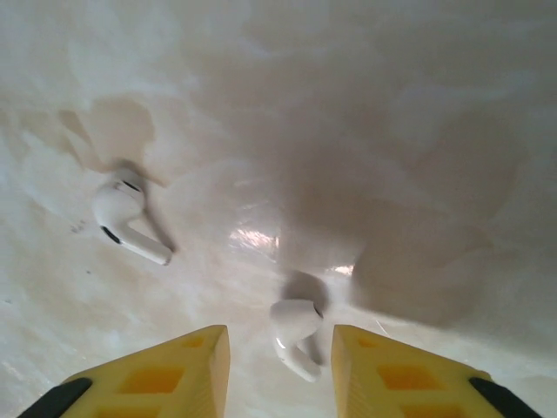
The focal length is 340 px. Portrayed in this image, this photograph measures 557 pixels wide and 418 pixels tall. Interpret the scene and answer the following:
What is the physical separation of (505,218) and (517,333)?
0.108ft

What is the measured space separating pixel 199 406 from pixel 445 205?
7.0cm

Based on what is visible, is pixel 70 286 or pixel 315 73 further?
pixel 70 286

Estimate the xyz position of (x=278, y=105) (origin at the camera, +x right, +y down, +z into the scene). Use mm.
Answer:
(0, -28, 88)

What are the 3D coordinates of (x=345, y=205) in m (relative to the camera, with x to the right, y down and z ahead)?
(0.018, -0.002, 0.092)

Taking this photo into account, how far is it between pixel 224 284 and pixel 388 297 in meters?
0.05

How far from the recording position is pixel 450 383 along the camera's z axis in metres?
0.06

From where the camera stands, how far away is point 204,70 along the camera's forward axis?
92 millimetres

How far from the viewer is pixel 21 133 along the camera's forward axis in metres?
0.13

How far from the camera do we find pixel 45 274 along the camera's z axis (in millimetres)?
156

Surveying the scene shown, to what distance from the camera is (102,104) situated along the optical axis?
0.355ft

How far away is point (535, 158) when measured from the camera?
73mm

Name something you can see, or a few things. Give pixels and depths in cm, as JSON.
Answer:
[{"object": "loose white earbud", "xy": [295, 334], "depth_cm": 10.1}]

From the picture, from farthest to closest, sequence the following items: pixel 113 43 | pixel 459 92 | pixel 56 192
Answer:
pixel 56 192
pixel 113 43
pixel 459 92

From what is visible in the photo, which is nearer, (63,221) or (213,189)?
(213,189)

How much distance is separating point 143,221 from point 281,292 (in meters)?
0.06

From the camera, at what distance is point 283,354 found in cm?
10.6

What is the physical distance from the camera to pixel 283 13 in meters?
0.08
